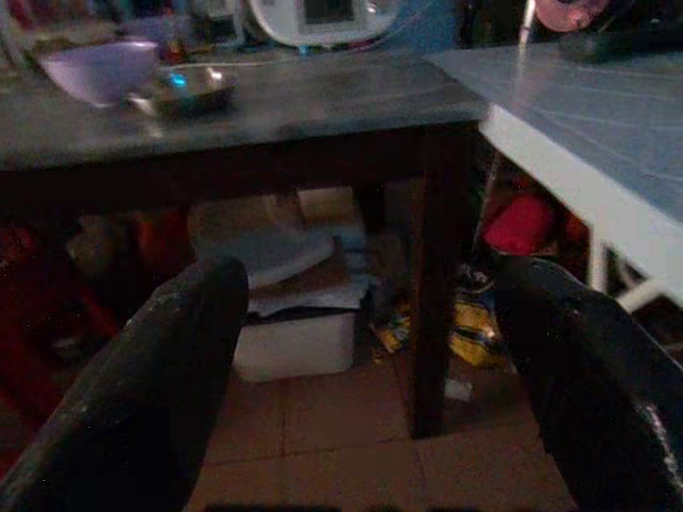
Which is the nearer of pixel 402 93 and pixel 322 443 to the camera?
pixel 402 93

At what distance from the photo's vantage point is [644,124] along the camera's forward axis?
1.278 feet

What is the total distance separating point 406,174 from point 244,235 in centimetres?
56.3

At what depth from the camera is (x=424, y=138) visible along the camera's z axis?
0.482 metres

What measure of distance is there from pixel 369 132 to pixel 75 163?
30.5 centimetres

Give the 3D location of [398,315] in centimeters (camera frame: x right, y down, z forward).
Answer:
(12.5, 14.0, 102.8)

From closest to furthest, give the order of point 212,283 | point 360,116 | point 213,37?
point 212,283
point 360,116
point 213,37

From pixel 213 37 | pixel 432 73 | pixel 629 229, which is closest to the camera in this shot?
pixel 629 229

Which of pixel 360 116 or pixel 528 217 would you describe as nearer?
pixel 360 116

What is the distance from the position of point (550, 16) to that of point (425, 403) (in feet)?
2.319

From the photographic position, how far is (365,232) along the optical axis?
105.8 cm

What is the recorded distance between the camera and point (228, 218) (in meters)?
1.041

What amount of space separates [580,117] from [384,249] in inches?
25.79

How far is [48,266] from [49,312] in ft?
0.288

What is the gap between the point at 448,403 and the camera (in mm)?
943

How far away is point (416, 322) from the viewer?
70.7cm

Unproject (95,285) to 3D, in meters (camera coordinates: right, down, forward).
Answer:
(-0.583, 0.069, 1.012)

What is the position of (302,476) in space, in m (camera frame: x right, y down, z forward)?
(-0.084, 0.433, 0.852)

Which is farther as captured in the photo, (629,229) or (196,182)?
(196,182)

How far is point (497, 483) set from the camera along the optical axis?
0.823 m

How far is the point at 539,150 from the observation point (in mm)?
396

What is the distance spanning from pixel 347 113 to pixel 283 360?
2.118 feet

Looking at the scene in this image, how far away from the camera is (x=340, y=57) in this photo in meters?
0.717
